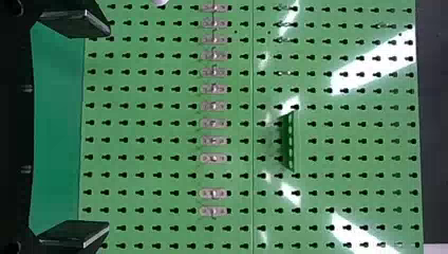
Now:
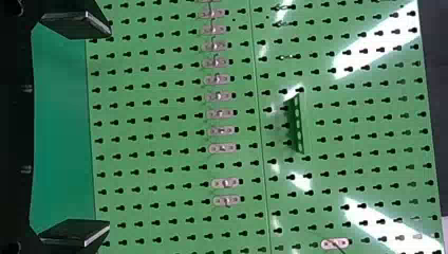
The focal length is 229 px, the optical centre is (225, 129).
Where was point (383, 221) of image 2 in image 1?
[366, 244]
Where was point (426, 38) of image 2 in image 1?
[422, 68]
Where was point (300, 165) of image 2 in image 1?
[289, 182]
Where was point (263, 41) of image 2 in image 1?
[263, 56]
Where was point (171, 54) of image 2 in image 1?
[170, 59]
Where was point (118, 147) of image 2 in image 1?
[108, 148]
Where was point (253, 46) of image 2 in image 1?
[252, 59]
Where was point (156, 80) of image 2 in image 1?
[153, 84]
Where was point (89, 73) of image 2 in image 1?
[85, 71]
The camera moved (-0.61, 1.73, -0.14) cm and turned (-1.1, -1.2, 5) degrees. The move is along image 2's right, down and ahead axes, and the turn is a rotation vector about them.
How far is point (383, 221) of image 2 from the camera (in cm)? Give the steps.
Same point in image 1: (366, 244)
Lens distortion: small
With the camera's turn undone = (366, 244) rotated by (1.1, 1.2, -5) degrees = (381, 227)
Parallax in y = 227 - 221 = 6 px, too small to triangulate
Depth: about 65.9 cm
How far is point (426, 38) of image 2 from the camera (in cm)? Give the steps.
Same point in image 1: (422, 68)
Lens distortion: small
With the camera's turn undone = (422, 68) rotated by (1.1, 1.2, -5) degrees = (425, 44)
Parallax in y = 44 - 38 = 6 px, too small to triangulate
Depth: about 73.4 cm
